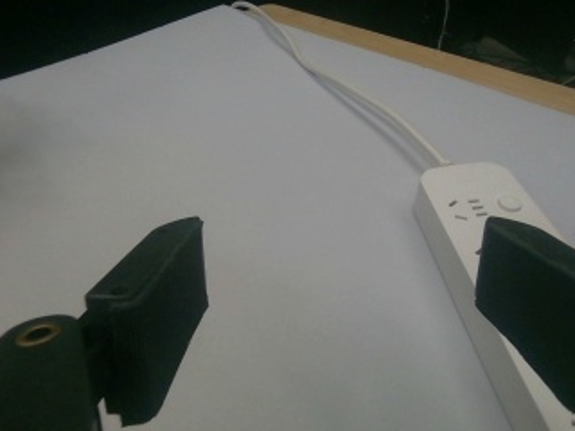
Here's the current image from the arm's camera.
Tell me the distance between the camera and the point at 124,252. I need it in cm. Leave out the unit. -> 28.8
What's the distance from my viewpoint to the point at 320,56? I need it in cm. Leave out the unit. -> 49.4
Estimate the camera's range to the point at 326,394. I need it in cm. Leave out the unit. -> 20.6
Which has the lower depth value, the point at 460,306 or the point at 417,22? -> point at 460,306
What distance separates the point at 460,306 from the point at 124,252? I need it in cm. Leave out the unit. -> 23.1
